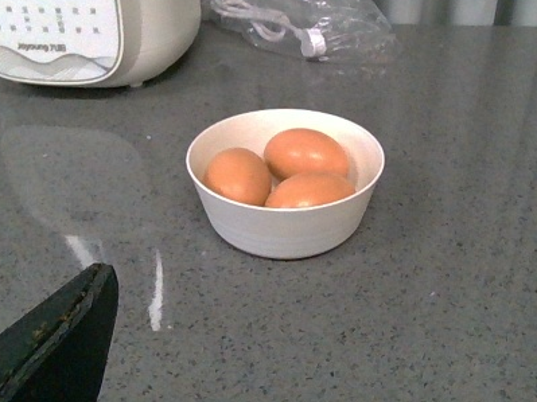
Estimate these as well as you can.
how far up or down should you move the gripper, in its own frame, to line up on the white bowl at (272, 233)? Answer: down 0.114 m
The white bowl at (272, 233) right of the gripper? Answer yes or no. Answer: no
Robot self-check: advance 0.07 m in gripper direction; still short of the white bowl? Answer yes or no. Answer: yes
